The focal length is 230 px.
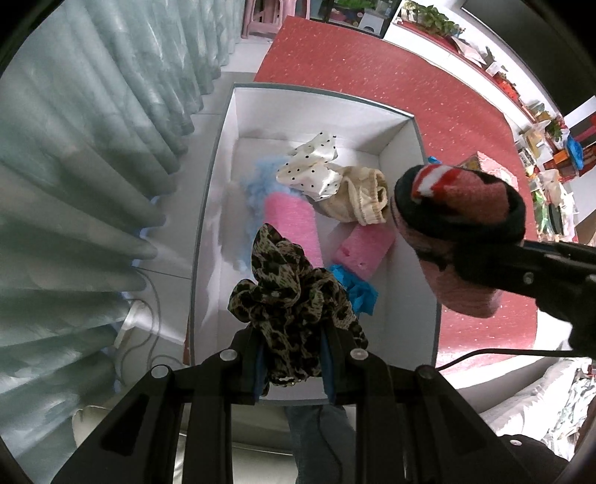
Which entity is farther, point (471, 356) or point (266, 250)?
point (471, 356)

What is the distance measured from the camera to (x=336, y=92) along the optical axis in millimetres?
185

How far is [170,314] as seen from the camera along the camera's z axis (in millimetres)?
715

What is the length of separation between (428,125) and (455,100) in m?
0.203

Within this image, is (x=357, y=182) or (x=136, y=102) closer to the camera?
(x=357, y=182)

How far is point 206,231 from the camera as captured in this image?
16.6cm

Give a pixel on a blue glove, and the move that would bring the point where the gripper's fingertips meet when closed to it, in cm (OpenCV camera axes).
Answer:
(356, 290), offset (6.3, 0.3, 8.8)

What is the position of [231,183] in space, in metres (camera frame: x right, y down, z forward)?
(-0.072, -0.081, 0.253)

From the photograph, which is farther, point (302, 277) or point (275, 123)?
point (275, 123)

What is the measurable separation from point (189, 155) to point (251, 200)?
29.54 inches

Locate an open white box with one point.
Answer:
[220, 168]

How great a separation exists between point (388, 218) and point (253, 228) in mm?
155

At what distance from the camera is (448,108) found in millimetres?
345

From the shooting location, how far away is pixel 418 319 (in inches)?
7.46

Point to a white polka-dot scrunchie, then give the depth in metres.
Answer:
(313, 168), 0.195 metres

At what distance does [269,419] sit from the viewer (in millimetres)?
444

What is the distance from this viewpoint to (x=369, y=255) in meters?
0.239

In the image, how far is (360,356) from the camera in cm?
7.7

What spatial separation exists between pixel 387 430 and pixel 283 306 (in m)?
0.069

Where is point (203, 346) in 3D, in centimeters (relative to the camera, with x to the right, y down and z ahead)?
(-7.2, 7.6, 16.5)

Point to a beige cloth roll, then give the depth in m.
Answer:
[358,201], 0.216 m

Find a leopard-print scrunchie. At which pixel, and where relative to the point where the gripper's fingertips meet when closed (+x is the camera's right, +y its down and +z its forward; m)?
(291, 298), offset (0.000, -0.015, -0.031)
